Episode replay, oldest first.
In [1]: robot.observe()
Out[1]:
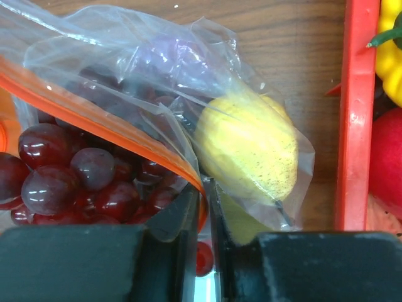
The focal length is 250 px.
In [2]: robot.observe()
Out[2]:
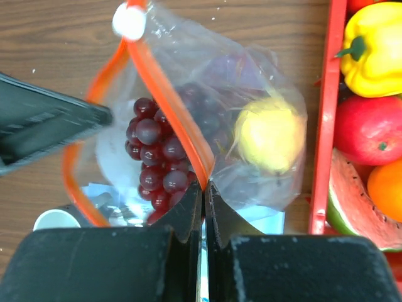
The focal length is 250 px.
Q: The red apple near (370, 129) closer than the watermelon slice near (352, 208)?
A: yes
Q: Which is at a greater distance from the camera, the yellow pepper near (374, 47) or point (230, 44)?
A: point (230, 44)
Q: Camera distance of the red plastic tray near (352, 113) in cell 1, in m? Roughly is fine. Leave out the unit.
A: 0.14
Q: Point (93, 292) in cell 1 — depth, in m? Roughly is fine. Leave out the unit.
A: 0.03
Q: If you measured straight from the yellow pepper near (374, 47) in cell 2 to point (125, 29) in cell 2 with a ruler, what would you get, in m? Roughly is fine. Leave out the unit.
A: 0.20
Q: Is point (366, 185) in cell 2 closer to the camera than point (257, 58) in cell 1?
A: no
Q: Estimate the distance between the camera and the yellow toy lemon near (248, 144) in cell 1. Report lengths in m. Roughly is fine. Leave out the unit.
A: 0.16
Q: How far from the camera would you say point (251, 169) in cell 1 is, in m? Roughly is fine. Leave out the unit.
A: 0.16
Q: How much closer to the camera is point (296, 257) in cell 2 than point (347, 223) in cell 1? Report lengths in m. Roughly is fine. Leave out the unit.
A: 0.11
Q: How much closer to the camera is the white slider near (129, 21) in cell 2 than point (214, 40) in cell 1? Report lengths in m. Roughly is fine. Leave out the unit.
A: 0.09
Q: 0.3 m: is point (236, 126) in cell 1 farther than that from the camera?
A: no
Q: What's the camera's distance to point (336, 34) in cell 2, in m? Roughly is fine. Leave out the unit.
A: 0.24
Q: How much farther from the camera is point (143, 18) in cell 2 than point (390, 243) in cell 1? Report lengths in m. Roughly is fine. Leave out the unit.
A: 0.10
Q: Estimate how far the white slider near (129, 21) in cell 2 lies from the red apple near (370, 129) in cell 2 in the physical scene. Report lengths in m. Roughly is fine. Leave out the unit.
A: 0.24
